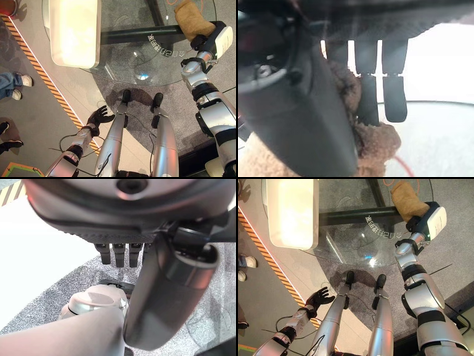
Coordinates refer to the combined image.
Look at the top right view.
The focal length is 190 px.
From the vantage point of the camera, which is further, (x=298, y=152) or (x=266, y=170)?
(x=266, y=170)

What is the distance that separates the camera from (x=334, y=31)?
0.070 m

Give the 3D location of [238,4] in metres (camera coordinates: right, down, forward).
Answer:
(-0.033, -0.024, 0.051)

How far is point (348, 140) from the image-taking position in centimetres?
8.5

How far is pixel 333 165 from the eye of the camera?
83mm

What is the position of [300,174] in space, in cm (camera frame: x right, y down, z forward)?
(-2.5, 3.9, 8.2)

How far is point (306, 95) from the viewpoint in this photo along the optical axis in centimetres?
6.0

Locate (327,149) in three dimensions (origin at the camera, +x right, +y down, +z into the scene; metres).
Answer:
(-0.012, 0.025, 0.076)

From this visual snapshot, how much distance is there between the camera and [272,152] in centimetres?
7.3

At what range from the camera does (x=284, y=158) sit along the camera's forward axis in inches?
2.93

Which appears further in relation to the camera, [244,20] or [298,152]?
[298,152]

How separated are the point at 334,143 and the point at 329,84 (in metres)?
0.025

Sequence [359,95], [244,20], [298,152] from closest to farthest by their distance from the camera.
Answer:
[244,20]
[298,152]
[359,95]

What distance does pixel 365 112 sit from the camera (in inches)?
4.24

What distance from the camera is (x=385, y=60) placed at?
11.0cm

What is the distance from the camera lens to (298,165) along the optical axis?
7.8 cm

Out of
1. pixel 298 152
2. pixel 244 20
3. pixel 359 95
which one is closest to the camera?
pixel 244 20

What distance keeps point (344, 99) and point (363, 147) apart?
3.0 cm

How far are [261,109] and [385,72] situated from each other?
81 millimetres

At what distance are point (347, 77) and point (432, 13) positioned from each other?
0.180 feet

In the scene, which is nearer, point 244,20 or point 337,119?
point 244,20
